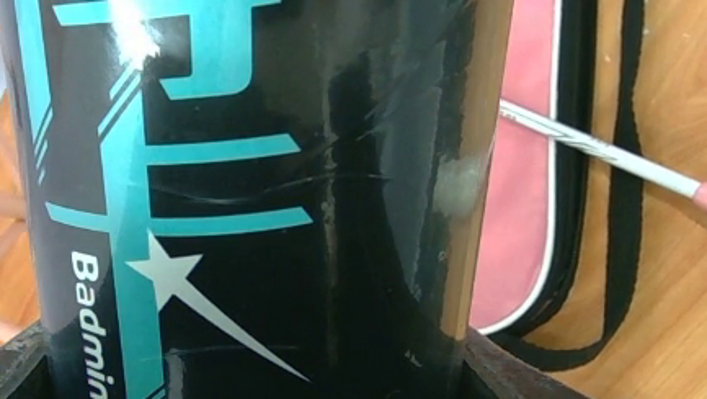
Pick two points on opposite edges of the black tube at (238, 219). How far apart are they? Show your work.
Physical size ≈ 5.4 cm
Opposite edges: (30, 219), (479, 219)
Apparent size = 479 - 30 = 449 px
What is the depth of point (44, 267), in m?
0.087
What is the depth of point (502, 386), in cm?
9.6
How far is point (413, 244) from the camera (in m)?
0.078
